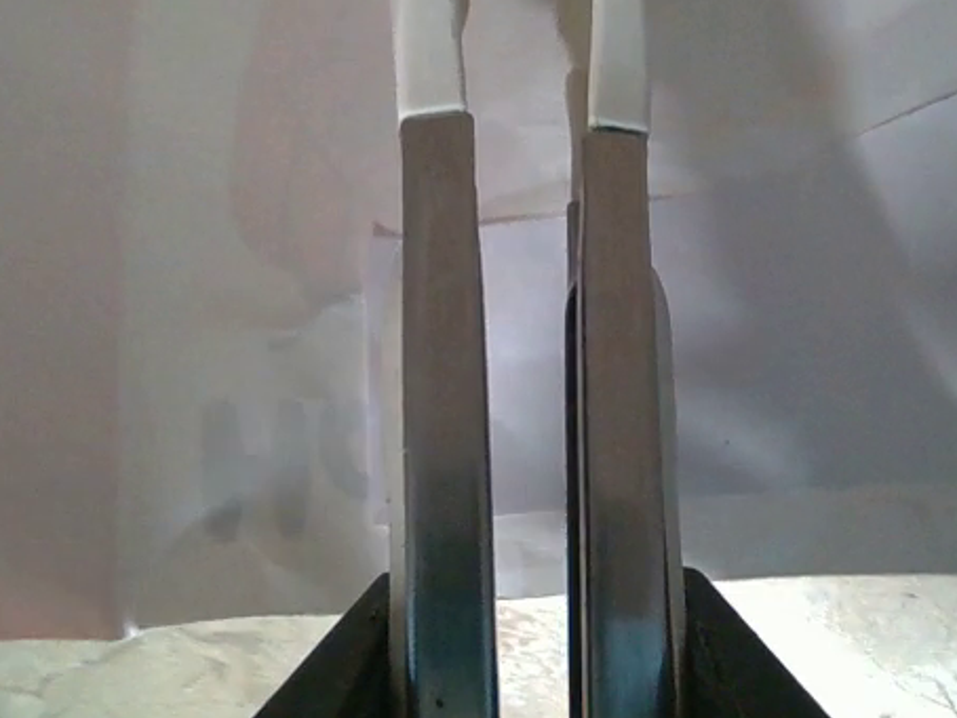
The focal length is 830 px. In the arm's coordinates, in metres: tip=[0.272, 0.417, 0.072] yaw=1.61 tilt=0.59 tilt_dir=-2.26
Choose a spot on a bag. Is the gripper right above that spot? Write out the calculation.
Bag: pixel (865, 253)
Spot straight below the gripper: (540, 613)
Error right in the image ~ 0.028 m
Error up in the image ~ 0.041 m
Image right, in the arm's axes = (cos(yaw), sin(yaw)) = (cos(1.61), sin(1.61)) = (-0.039, 0.999)
Image up, in the arm's axes = (-sin(yaw), cos(yaw)) = (-0.999, -0.039)
Move = error right * image right + error up * image up = 0.028 * (-0.039, 0.999) + 0.041 * (-0.999, -0.039) = (-0.042, 0.026) m
Target = tip + move = (0.272, 0.417) + (-0.042, 0.026) = (0.230, 0.443) m
Distance to move = sqrt((-0.042)**2 + 0.026**2) = 0.049 m
Lined up (within 0.02 m)? 0.049 >= 0.02, so no
